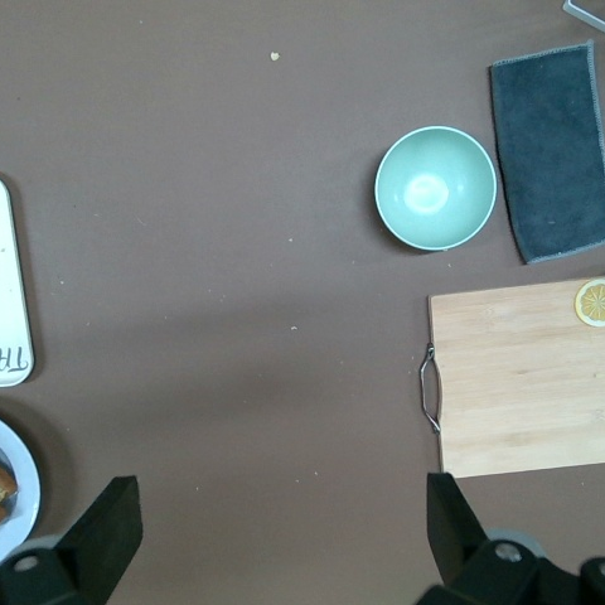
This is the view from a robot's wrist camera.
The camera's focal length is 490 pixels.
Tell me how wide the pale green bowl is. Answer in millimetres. 132mm.
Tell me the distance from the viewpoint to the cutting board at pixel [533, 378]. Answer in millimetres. 605mm.
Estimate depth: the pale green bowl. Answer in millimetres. 571mm.
